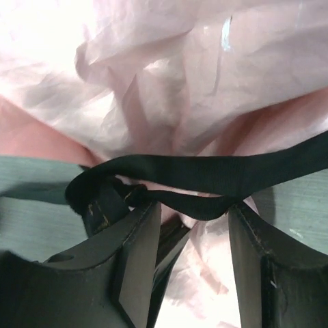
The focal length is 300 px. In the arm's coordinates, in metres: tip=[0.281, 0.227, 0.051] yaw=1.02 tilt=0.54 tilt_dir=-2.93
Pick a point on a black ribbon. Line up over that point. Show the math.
Black ribbon: pixel (322, 154)
Where the gripper would land: (192, 203)
Offset right in the picture ~ 0.057 m
Offset up in the picture ~ 0.021 m
Picture right, in the arm's axes = (cos(yaw), sin(yaw)) = (cos(1.02), sin(1.02)) = (0.523, 0.852)
Picture up, in the arm's axes = (-sin(yaw), cos(yaw)) = (-0.852, 0.523)
Move = offset right * picture right + offset up * picture up = 0.057 * (0.523, 0.852) + 0.021 * (-0.852, 0.523) = (0.012, 0.060) m
Target = tip + move = (0.281, 0.227) + (0.012, 0.060) = (0.293, 0.287) m
Distance to move = sqrt(0.012**2 + 0.060**2) = 0.061 m
Lined up to begin with (within 0.02 m)? 0.061 >= 0.02, so no
